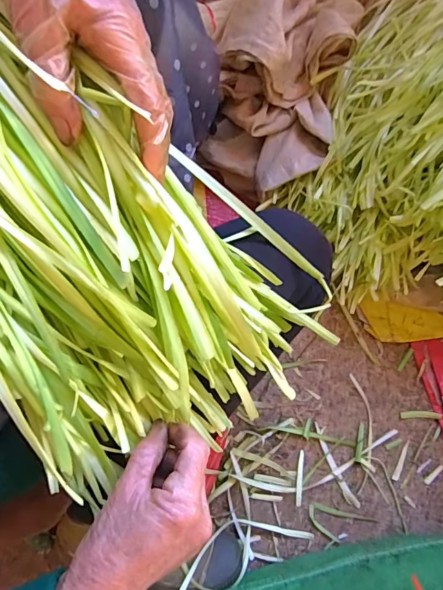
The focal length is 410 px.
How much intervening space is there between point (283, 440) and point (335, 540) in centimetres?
14.0

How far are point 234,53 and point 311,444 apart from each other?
1.663ft

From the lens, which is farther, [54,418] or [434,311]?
[434,311]

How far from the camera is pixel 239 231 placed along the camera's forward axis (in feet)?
1.143

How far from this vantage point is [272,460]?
543mm

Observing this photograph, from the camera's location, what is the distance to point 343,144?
554 mm

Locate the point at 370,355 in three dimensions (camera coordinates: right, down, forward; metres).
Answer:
(0.214, 0.092, 0.594)

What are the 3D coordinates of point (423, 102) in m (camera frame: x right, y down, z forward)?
(0.235, -0.220, 0.512)

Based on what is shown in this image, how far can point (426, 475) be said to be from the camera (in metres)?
0.545

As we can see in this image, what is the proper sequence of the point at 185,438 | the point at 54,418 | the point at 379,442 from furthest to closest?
the point at 379,442, the point at 185,438, the point at 54,418

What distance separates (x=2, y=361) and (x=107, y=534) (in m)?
0.118

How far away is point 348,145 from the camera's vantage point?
556 millimetres

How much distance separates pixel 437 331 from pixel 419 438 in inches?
6.13

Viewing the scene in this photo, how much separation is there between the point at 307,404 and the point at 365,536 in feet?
0.600

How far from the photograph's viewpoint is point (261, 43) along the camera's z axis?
1.659 feet

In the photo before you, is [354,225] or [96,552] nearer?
[96,552]

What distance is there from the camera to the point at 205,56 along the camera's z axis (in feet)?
1.493

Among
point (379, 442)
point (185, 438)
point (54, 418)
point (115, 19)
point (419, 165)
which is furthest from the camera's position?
point (379, 442)

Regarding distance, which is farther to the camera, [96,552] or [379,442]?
[379,442]

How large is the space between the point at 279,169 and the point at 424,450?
431 mm

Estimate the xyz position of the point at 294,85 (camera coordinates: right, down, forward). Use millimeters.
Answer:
(98, -276, 589)

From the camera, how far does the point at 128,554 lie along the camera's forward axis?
0.737 ft

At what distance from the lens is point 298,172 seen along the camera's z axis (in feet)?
1.859
